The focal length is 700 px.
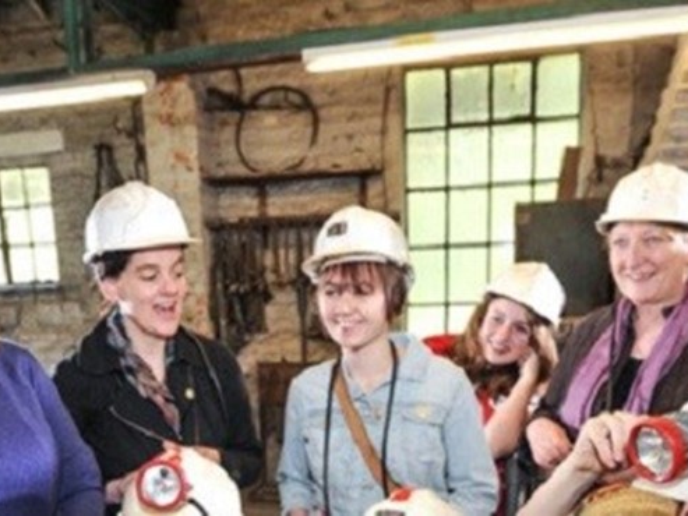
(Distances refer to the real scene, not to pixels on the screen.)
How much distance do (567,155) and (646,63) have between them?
1094mm

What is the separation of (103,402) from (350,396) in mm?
816

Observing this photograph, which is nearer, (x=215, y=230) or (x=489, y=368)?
(x=489, y=368)

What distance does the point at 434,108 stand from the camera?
7.05m

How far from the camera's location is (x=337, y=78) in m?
6.98

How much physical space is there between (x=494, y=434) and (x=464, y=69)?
4886mm

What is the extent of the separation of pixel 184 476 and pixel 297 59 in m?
3.09

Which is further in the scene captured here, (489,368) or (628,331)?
(489,368)

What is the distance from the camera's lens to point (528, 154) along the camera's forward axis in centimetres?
689

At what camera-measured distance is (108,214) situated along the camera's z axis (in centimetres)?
243

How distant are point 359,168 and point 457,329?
1.95 m

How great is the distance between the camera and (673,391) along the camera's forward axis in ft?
7.70

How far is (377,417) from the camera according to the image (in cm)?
225

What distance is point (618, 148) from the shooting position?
6539 millimetres

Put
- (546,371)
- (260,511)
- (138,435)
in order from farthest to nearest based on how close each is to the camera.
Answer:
(260,511)
(546,371)
(138,435)

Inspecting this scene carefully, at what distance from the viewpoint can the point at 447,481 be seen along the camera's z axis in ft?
7.33

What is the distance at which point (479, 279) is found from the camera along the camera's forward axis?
23.7 feet

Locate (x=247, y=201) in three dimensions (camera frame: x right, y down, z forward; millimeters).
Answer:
(-1010, -591, 7241)

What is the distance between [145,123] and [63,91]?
2.41 meters

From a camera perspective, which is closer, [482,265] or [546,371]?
[546,371]

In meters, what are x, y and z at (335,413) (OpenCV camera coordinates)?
(-0.03, 0.51, 2.27)

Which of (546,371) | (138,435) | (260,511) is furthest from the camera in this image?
(260,511)

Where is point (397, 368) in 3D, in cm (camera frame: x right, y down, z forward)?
(17, 36, 228)
